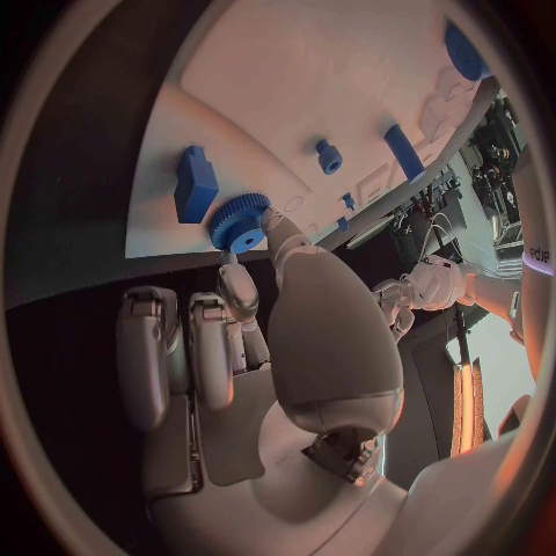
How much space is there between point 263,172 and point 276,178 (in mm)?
16

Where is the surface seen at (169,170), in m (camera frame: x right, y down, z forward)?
(-0.052, -0.043, 0.061)

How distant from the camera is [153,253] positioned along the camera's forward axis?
0.109 m

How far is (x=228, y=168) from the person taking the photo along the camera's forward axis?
8.0cm

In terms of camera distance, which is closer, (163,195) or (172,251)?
(163,195)

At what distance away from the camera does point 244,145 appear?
7.1cm

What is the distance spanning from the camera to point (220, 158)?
0.234 feet

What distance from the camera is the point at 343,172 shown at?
0.430 ft

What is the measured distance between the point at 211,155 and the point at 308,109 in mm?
51

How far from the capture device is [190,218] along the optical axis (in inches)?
2.63

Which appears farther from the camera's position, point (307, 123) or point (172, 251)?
point (172, 251)

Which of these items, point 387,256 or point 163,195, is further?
point 387,256

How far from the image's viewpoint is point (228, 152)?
0.070 metres

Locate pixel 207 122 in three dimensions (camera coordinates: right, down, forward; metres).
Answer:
(-0.028, -0.054, 0.051)

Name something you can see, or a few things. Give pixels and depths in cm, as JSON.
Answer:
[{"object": "blue block", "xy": [195, 181], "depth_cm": 5.4}, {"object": "gear", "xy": [240, 221], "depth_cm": 11.8}]

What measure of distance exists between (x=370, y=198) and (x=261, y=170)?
237 millimetres

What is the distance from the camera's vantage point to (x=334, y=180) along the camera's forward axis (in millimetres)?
141

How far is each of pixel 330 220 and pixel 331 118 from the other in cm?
22.9
